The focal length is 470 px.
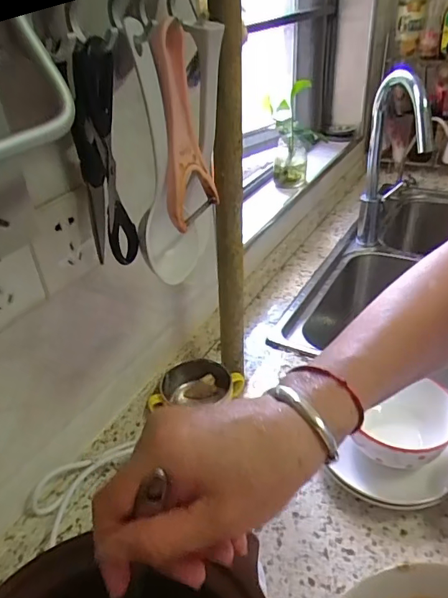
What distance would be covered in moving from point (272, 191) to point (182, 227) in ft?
2.247

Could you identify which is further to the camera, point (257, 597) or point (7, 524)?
point (7, 524)

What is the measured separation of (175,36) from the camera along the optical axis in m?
0.326

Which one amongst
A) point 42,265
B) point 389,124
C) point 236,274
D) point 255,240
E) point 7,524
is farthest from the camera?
point 389,124

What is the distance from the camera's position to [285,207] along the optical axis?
3.235ft

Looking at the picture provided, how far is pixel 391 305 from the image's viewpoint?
29.0 centimetres

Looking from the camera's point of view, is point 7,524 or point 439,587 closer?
point 439,587

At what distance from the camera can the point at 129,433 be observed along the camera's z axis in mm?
610

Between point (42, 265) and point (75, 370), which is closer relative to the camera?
point (42, 265)

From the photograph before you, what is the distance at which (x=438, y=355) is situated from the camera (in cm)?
29.0

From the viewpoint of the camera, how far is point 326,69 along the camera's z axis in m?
1.348

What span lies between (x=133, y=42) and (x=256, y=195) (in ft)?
2.344

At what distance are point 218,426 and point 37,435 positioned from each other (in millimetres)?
344

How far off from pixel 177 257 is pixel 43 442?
0.272m

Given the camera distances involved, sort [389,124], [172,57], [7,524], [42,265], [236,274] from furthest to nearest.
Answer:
[389,124]
[236,274]
[7,524]
[42,265]
[172,57]

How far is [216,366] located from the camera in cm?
66.7

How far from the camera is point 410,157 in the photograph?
1251mm

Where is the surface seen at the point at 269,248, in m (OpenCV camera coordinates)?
(0.088, -0.098, 0.914)

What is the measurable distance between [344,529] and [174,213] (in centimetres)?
38.8

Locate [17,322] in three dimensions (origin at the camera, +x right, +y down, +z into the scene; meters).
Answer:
(-0.188, 0.022, 0.431)

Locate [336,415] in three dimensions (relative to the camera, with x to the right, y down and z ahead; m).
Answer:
(0.059, 0.060, 0.247)

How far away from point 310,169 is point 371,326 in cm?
103.5

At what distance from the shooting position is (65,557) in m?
0.306
